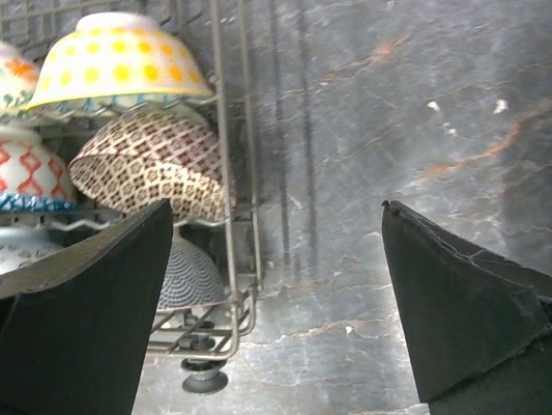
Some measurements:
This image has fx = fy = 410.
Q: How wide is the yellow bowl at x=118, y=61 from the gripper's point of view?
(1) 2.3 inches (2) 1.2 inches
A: (1)
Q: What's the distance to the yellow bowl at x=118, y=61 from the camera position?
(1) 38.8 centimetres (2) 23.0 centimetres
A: (2)
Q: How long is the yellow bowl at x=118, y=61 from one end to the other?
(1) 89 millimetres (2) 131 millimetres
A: (1)
